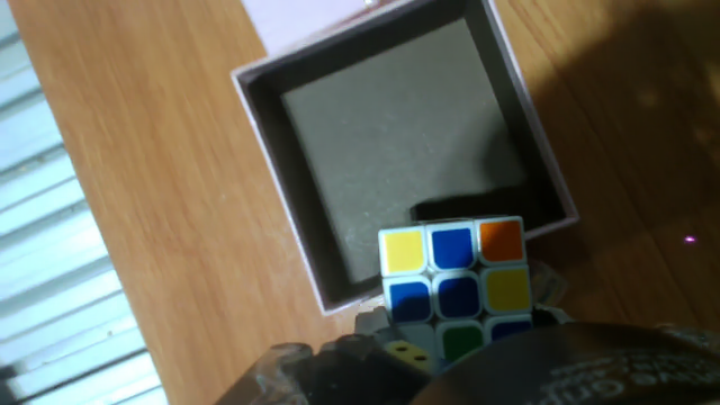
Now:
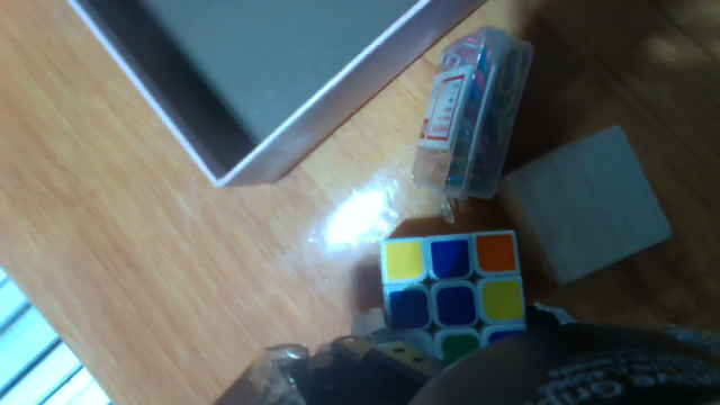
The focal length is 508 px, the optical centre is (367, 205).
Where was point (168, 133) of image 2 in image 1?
[280, 228]
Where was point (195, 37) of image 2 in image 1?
[324, 168]
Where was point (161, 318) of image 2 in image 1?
[228, 361]
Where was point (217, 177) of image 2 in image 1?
[325, 314]
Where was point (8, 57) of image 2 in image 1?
[176, 129]
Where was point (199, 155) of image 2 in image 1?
[319, 296]
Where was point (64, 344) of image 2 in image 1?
[148, 354]
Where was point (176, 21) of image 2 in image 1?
[314, 152]
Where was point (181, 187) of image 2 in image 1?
[276, 271]
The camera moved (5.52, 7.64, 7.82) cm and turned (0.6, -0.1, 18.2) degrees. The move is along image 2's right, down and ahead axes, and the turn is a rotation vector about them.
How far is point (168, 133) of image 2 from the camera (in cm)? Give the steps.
Match in image 1: (280, 228)
Lens distortion: small
With the camera's turn undone = (280, 228) rotated by (-0.6, 0.1, -18.2) degrees = (293, 259)
Parallax in y = 259 - 133 = 126 px
Pixels from centre = 259 - 205 = 54 px
Depth = (focal length * move down - pixels from centre * move ahead) / parallax = (508 * 7.64 - 54 * 7.82) / 126 = (3881.12 - 422.28) / 126 = 3458.84 / 126 = 27.5 cm
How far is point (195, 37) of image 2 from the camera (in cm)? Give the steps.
Match in image 1: (324, 168)
Lens distortion: small
With the camera's turn undone = (324, 168) rotated by (-0.6, 0.1, -18.2) degrees = (316, 188)
Parallax in y = 188 - 37 = 151 px
Pixels from centre = 188 - 205 = -17 px
Depth = (focal length * move down - pixels from centre * move ahead) / parallax = (508 * 7.64 - (-17) * 7.82) / 151 = (3881.12 - (-132.94)) / 151 = 4014.06 / 151 = 26.6 cm
